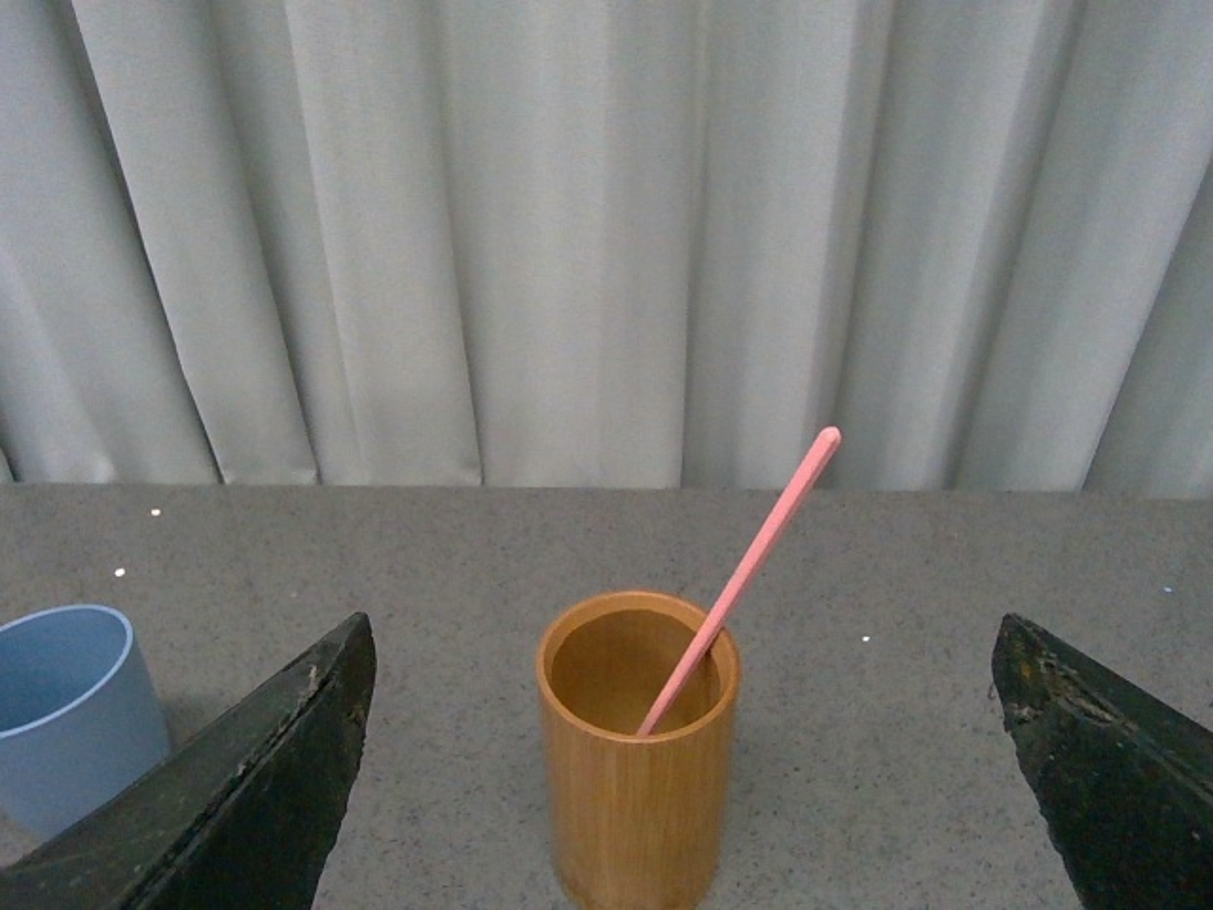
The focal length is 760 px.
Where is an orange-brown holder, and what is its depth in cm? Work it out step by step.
Position in the image: (639, 768)
Edge pixels: (546, 750), (728, 750)
Apparent span = 728 - 546 = 182 px
Real span ≈ 7.0 cm
Depth = focal length · real span / apparent span = 760 · 7.0 / 182 = 29.2 cm
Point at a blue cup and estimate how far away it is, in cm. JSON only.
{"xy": [67, 711], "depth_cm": 31.1}
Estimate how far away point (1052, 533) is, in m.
0.577
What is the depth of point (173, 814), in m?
0.065
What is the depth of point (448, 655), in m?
0.471
